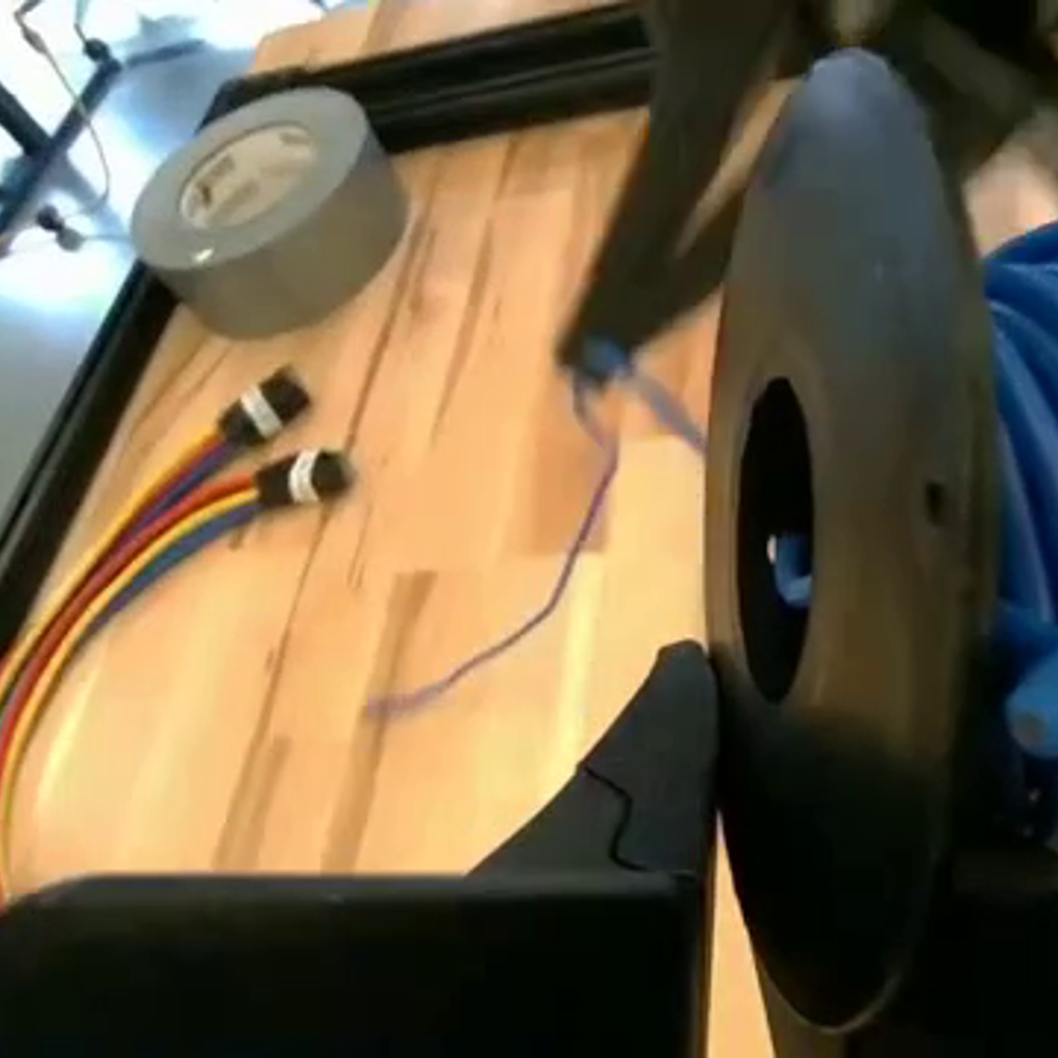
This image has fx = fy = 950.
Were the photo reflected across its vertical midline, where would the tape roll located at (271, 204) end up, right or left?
right
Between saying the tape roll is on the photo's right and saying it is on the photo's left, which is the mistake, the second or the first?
the first
